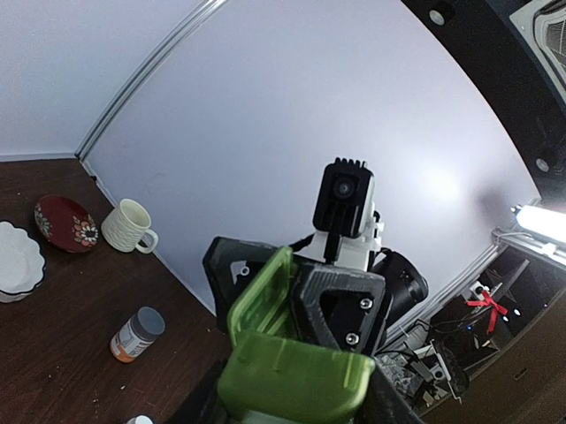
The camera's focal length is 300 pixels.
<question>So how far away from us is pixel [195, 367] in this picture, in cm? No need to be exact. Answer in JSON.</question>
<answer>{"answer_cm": 54}</answer>
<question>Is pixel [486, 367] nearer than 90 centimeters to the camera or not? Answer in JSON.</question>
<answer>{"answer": false}</answer>
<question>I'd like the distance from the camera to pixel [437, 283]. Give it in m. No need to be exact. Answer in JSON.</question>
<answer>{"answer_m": 0.76}</answer>
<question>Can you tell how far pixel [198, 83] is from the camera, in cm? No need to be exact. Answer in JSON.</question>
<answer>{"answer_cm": 70}</answer>
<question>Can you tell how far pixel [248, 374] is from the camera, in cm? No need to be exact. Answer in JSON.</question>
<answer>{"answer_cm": 7}</answer>
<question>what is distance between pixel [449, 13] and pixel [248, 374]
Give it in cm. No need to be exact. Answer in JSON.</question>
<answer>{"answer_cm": 258}</answer>
